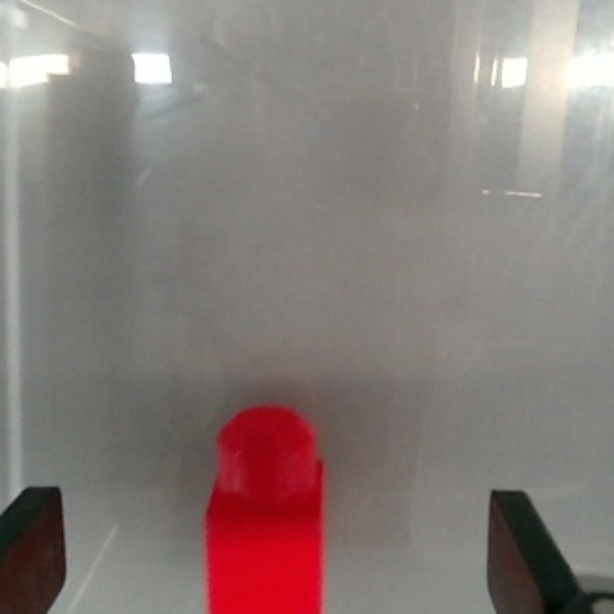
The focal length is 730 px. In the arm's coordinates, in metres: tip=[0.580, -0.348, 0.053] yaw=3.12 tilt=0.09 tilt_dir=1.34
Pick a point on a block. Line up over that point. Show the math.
Block: pixel (265, 525)
Where the gripper would land: (284, 474)
Gap right in the image ≈ -0.005 m
Gap up in the image ≈ -0.010 m
Image right, in the arm's axes = (cos(yaw), sin(yaw)) = (cos(3.12), sin(3.12)) = (-1.000, 0.022)
Image up, in the arm's axes = (-sin(yaw), cos(yaw)) = (-0.022, -1.000)
Move = gap right · image right + gap up · image up = -0.005 · (-1.000, 0.022) + (-0.010) · (-0.022, -1.000) = (0.005, 0.010) m
Goal = tip + move = (0.580, -0.348) + (0.005, 0.010) = (0.585, -0.338) m
Length of the move = √(0.005² + 0.010²) = 0.011 m
Lined up to begin with (within 0.02 m)? 0.011 < 0.02, so yes
